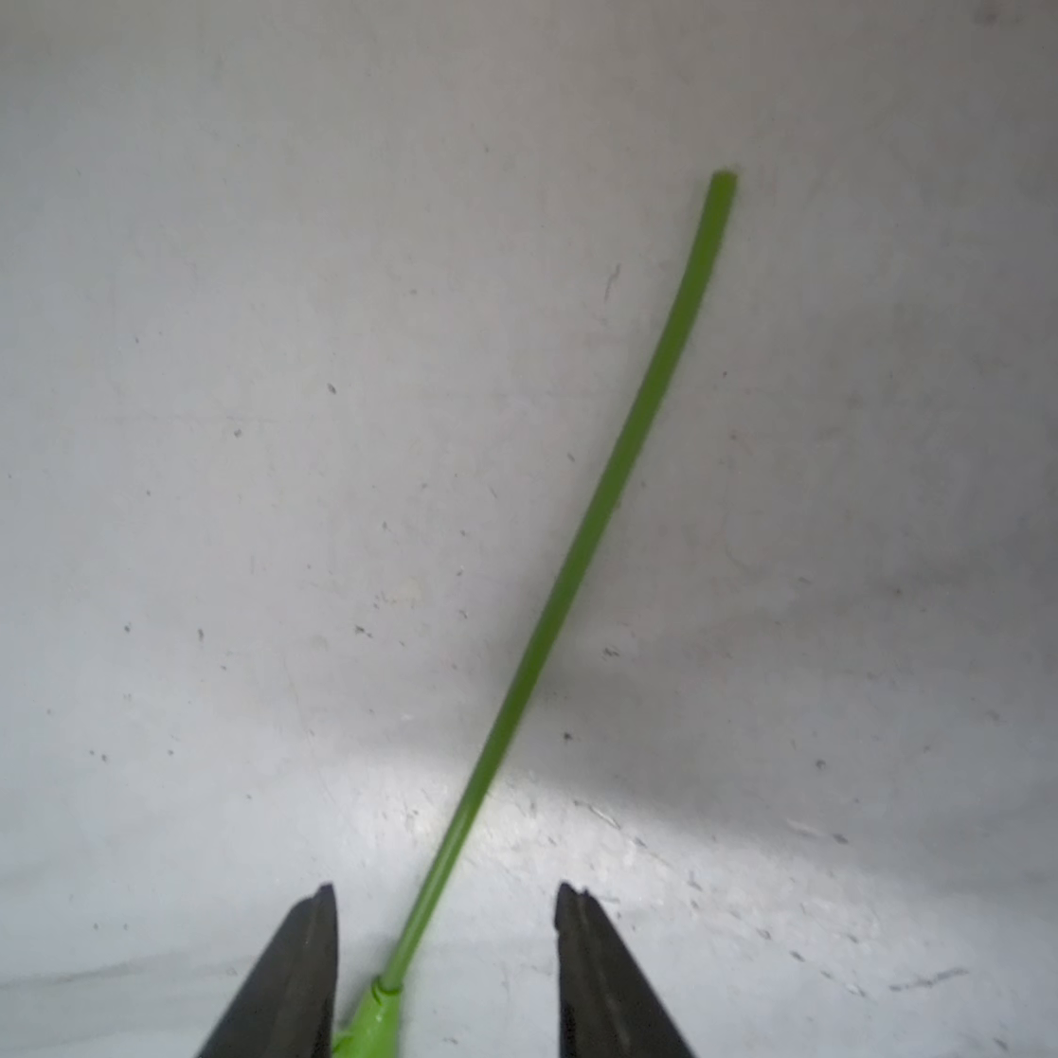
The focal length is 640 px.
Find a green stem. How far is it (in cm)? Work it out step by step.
Pixel: (680, 321)
Edge pixels: (395, 991), (734, 174)
Size in pixels = sqrt((734 - 395)^2 + (991 - 174)^2) = 885 px
True size: about 18.2 cm
Distance from the camera = focal length * true size / size in pixels = 640 * 18.2 / 885 = 13.2 cm
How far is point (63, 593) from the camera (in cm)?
18.0
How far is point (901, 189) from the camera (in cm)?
11.3
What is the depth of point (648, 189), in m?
0.126
